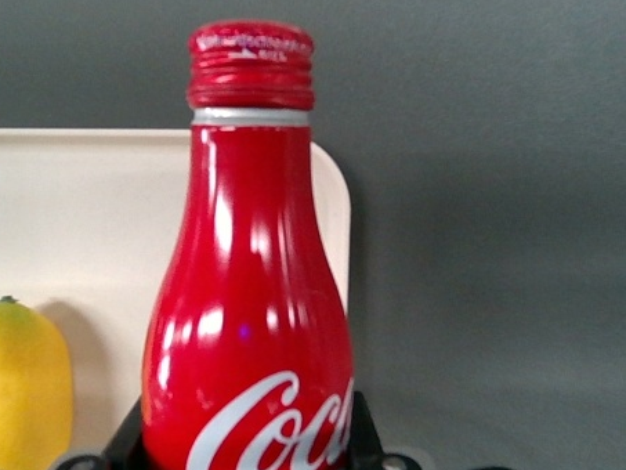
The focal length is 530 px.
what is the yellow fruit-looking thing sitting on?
it's on the pale cream tray.
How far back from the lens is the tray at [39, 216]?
Approximately 23.8 cm
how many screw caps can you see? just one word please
one
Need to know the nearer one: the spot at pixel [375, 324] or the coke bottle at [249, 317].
The coke bottle at [249, 317]
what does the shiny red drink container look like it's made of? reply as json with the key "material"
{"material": "metal"}
